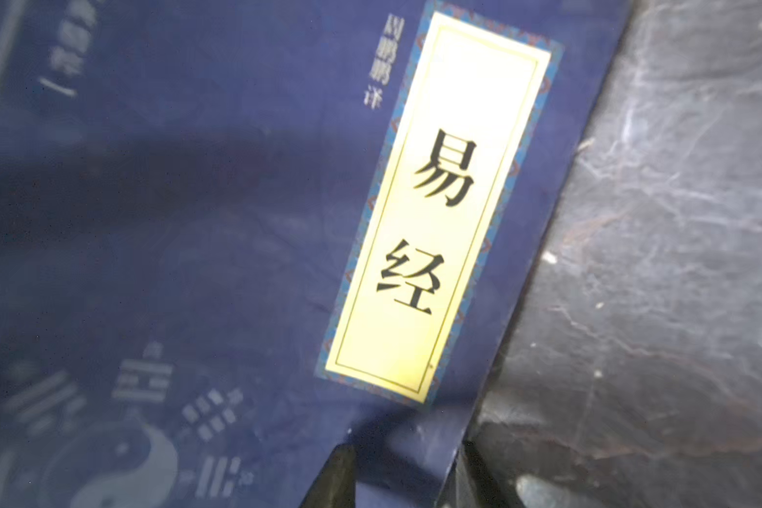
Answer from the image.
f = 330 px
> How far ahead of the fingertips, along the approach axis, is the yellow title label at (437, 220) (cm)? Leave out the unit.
1.9
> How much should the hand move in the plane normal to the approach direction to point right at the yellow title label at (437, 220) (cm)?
right by 0.9 / up by 6.3
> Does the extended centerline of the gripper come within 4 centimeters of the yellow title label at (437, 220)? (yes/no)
no
